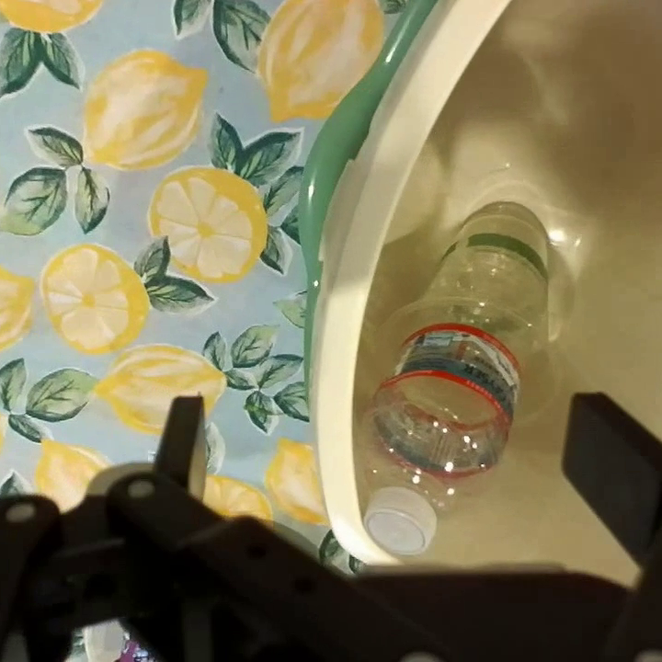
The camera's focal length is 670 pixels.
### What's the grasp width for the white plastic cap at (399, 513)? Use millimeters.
That'd be about 29 millimeters.

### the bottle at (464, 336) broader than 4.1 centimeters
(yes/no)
Yes

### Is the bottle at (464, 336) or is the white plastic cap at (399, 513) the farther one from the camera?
I'd go with the bottle.

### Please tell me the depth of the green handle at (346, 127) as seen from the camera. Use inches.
Estimated at 13.6 inches.

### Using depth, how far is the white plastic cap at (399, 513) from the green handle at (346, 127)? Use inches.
approx 7.6 inches

